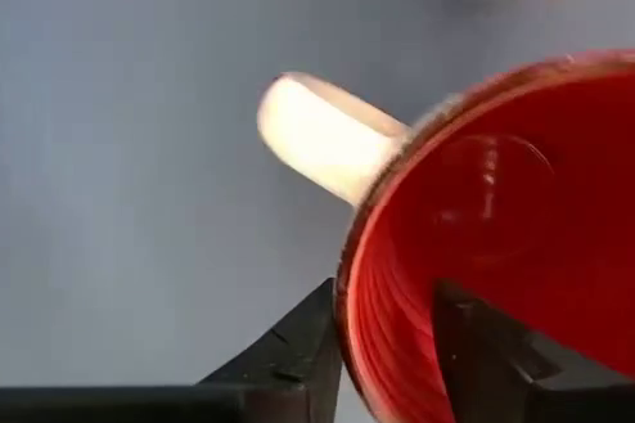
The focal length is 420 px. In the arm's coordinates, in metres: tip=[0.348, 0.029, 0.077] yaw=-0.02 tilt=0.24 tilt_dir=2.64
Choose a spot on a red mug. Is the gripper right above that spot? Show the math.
Red mug: at (566, 244)
Where the gripper would land: (399, 304)
Offset right in the picture ≈ 0.049 m
Offset up in the picture ≈ 0.008 m
Picture right, in the arm's axes = (cos(yaw), sin(yaw)) = (cos(-0.02), sin(-0.02)) = (1.000, -0.020)
Picture up, in the arm's axes = (-sin(yaw), cos(yaw)) = (0.020, 1.000)
Move = offset right × picture right + offset up × picture up = 0.049 × (1.000, -0.020) + 0.008 × (0.020, 1.000) = (0.049, 0.007) m
Target = tip + move = (0.348, 0.029) + (0.049, 0.007) = (0.397, 0.036) m
Distance to move = √(0.049² + 0.007²) = 0.049 m
Lined up (within 0.02 m)? 0.049 ≥ 0.02, so no
